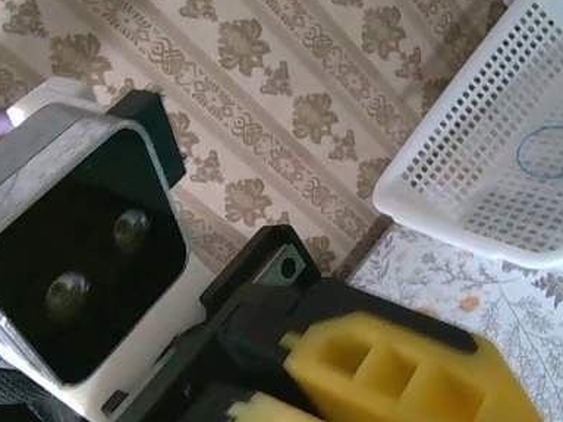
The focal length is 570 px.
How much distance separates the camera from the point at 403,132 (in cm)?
83.7

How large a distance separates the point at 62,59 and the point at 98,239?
0.576 m

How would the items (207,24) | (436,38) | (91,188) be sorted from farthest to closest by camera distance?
(436,38)
(207,24)
(91,188)

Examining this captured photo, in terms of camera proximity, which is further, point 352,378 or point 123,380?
point 123,380

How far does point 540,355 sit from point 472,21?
49.5cm

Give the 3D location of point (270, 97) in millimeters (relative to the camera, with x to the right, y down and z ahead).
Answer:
(-15, -142, 740)

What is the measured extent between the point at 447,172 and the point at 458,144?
0.033 metres

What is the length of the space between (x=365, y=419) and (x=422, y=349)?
0.061 ft

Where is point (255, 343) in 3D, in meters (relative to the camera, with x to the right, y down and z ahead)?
(-0.006, 0.031, 0.130)

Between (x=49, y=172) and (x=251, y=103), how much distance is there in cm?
64.1

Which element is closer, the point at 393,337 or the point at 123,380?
the point at 393,337

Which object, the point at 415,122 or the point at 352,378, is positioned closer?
the point at 352,378

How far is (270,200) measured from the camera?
0.776 metres

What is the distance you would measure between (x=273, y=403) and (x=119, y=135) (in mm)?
63

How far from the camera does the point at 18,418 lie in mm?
217

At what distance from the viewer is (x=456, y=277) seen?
2.127 ft

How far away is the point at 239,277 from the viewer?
16.2 cm

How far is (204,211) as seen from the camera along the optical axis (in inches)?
29.18

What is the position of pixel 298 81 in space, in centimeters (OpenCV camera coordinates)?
(2.0, -16.4, 75.1)

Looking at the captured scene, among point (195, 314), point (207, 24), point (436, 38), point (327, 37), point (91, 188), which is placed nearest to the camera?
point (91, 188)

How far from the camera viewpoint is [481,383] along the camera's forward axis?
4.39 inches

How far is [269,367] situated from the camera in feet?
0.427

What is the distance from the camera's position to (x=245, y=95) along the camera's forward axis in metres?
0.726
